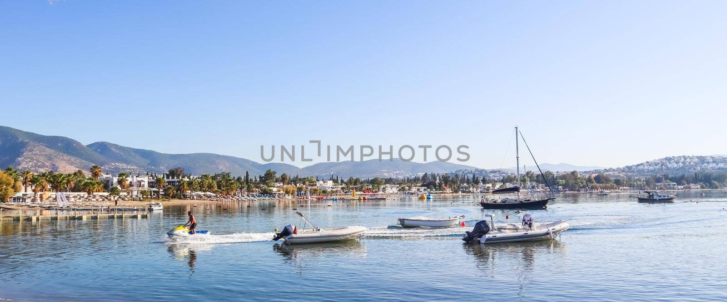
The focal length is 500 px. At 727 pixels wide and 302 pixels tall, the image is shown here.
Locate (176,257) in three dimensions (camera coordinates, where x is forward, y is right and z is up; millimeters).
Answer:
(32281, -12201, -6907)

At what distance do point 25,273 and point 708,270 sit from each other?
3637cm

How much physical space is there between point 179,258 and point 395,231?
22.3m

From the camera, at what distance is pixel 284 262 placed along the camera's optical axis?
100 ft

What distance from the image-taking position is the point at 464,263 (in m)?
29.9

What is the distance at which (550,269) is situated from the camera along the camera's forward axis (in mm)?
27969

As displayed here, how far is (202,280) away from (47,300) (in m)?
6.58

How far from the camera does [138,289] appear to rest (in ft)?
74.6

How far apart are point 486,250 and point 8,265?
97.6ft

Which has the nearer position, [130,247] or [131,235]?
[130,247]

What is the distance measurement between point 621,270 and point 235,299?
20189 mm

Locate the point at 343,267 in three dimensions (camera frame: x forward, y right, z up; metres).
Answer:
(28.64, -1.14, -6.71)

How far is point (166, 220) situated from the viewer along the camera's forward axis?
223 ft

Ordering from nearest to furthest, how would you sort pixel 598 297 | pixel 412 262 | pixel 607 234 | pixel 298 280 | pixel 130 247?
pixel 598 297
pixel 298 280
pixel 412 262
pixel 130 247
pixel 607 234

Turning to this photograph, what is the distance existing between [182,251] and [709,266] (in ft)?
108

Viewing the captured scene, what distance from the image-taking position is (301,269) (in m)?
28.2

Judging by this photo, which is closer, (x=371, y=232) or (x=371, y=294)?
(x=371, y=294)

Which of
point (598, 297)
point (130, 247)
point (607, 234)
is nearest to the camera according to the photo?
point (598, 297)

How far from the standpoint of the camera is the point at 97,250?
116 ft

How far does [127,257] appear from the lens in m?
32.0

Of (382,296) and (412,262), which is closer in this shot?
(382,296)

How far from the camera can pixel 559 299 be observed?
20.4 meters

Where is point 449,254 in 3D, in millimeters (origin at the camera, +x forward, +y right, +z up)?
(33125, 5752, -6935)
